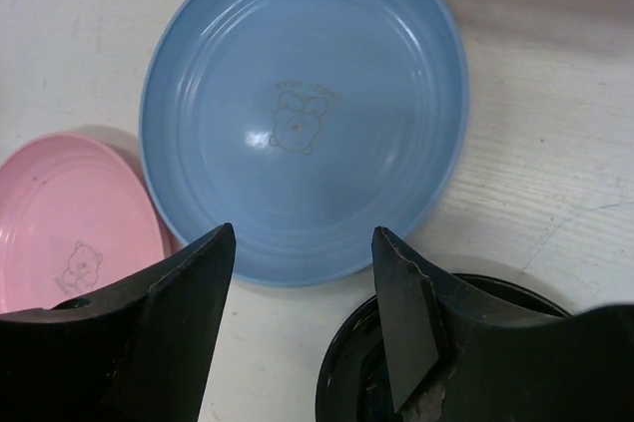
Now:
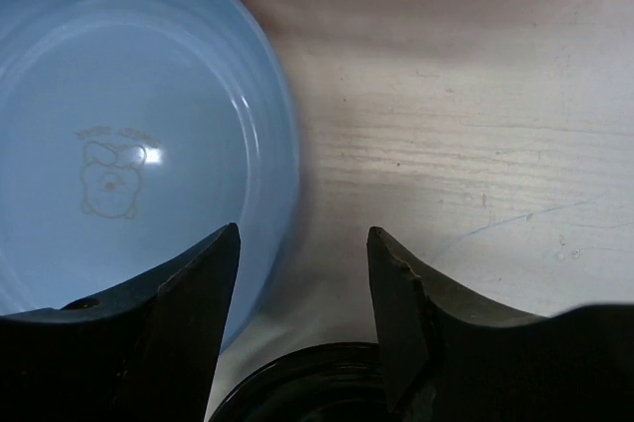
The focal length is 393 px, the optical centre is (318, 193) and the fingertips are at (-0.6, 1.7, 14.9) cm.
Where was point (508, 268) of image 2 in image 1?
[632, 242]
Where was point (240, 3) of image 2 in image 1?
out of view
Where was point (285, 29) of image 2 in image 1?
[460, 19]
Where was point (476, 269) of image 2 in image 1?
[601, 240]
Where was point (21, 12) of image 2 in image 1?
out of view
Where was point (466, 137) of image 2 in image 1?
[611, 125]
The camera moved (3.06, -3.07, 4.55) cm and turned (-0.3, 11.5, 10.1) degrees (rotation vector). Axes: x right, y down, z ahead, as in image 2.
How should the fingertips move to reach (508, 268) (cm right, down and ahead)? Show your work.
Same point in image 1: (632, 242)
Lens distortion: small
Corrected for the turn = (632, 242) rotated by (0.3, -11.5, -10.1) degrees = (522, 191)
Shift in y = 191 - 268 = -77 px
Pixels from centre = 191 - 193 = -2 px
Depth = (focal length × move down - pixels from centre × move ahead) / shift = (393 × (-3.07) - (-2) × 4.55) / (-77) = (-1206.51 - (-9.1)) / (-77) = -1197.41 / (-77) = 15.6 cm
Right of the camera = (x - centre x) × depth / focal length = (508 - 318) × 15.6 / 393 = 7.5 cm
Down from the camera = (y - centre y) × depth / focal length = (268 - 193) × 15.6 / 393 = 3.0 cm
From the fingertips = (right, down, depth) - fingertips = (7.5, 3.0, 15.6) - (-0.6, 1.7, 14.9) = (8.1, 1.3, 0.7) cm
Between the fingers? no
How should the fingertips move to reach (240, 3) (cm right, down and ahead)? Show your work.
Same point in image 1: out of view, so can't triangulate
Estimated depth ≈ 17.0 cm
Right of the camera = (x - centre x) × depth / focal length = (240 - 318) × 17.0 / 393 = -3.4 cm
Down from the camera = (y - centre y) × depth / focal length = (3 - 193) × 17.0 / 393 = -8.2 cm
From the fingertips = (right, down, depth) - fingertips = (-3.4, -8.2, 17.0) - (-0.6, 1.7, 14.9) = (-2.8, -9.9, 2.1) cm
Between the fingers? no
